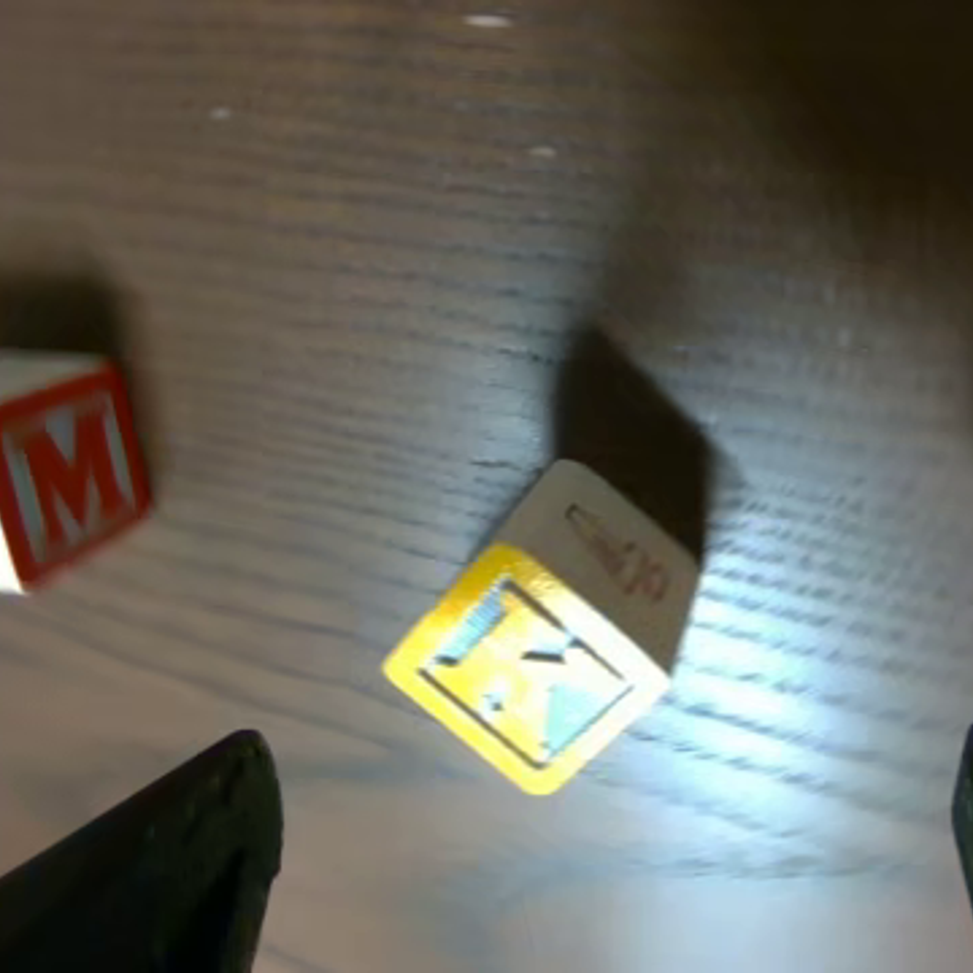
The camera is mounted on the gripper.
Operator: Straight-line distance, gripper fingertips to the yellow block at 541,636?
Robot: I'd put it at 0.9 inches.
